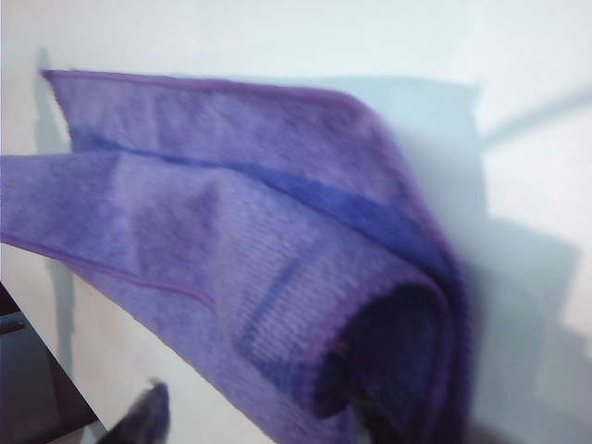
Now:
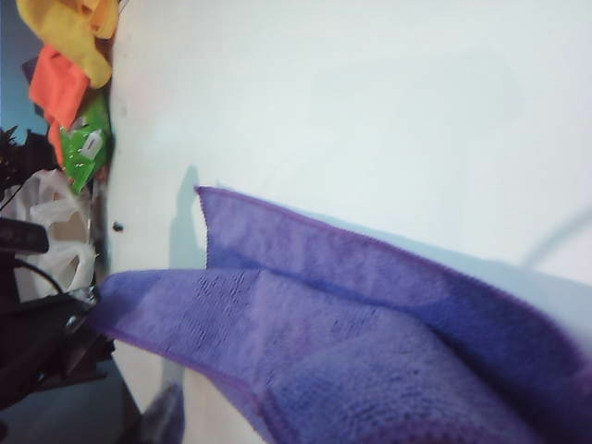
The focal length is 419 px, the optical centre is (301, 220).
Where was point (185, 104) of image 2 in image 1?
out of view
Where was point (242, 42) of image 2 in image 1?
out of view
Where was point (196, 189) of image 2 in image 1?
[44, 74]
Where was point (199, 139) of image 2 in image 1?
[47, 18]
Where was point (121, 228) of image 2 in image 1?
out of view
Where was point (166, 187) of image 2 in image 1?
[23, 87]
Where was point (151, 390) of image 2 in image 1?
[45, 316]
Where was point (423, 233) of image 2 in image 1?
[264, 68]
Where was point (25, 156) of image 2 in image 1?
out of view
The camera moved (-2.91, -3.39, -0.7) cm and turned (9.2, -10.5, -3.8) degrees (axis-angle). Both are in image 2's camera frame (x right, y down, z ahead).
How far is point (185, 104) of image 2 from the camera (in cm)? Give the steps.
Same point in image 1: out of view, so can't triangulate
Depth by eye ≈ 39.0 cm
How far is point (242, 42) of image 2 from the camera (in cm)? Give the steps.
Same point in image 1: out of view, so can't triangulate
Depth by eye ≈ 28.8 cm
